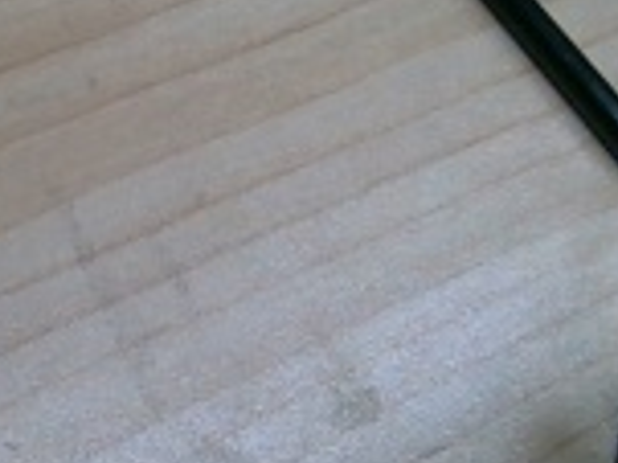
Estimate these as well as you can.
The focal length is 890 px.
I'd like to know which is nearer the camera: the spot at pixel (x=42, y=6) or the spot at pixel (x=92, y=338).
The spot at pixel (x=92, y=338).

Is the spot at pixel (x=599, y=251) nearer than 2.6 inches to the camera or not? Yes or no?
No.

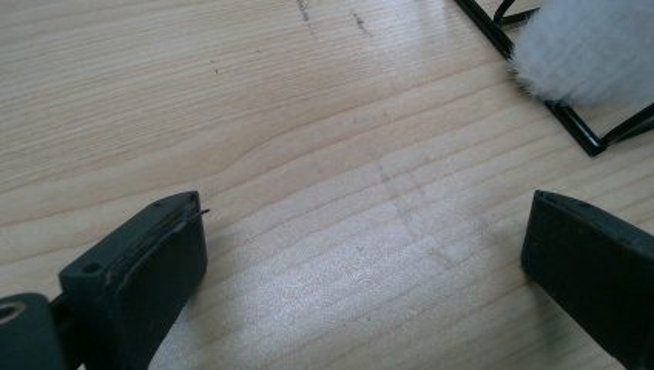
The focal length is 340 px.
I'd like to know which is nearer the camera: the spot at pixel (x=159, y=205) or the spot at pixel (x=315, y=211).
The spot at pixel (x=159, y=205).

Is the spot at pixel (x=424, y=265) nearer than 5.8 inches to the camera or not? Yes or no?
Yes.

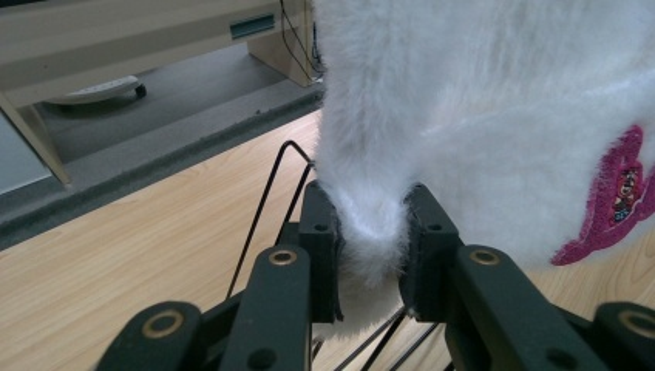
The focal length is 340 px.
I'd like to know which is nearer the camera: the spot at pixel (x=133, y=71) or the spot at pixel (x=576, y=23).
The spot at pixel (x=576, y=23).

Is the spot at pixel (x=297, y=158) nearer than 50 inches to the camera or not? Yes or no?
Yes.

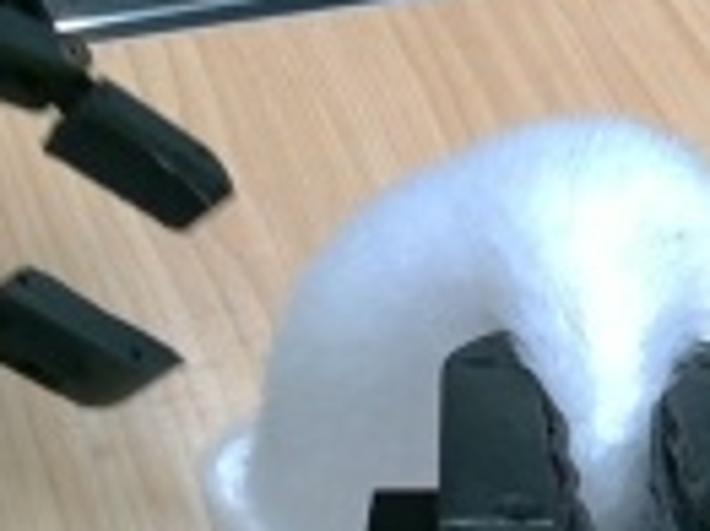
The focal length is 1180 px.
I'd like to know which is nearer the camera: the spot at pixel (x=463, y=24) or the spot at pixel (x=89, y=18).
The spot at pixel (x=463, y=24).

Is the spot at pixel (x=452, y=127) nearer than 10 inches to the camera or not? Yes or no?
No.

